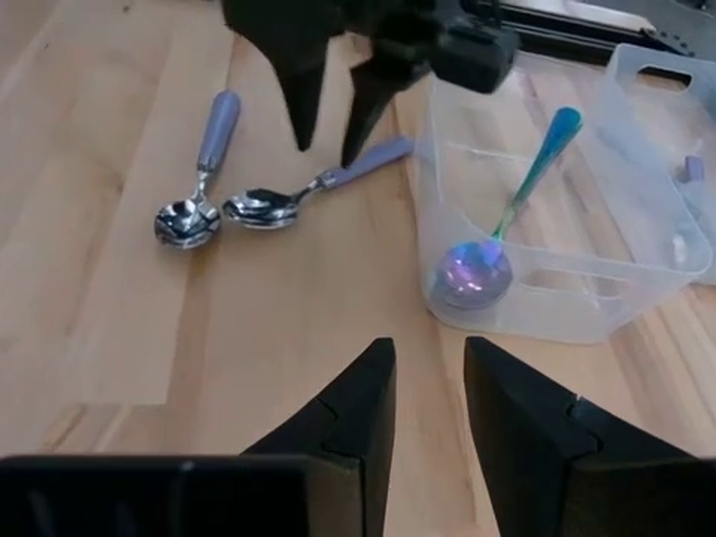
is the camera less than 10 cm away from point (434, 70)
No

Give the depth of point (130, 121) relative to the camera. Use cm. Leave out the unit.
33.7

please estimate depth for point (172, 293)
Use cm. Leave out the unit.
26.0

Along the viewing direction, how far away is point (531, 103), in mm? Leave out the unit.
457

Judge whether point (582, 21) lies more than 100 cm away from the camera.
No

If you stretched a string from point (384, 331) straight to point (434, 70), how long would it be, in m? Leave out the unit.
0.136

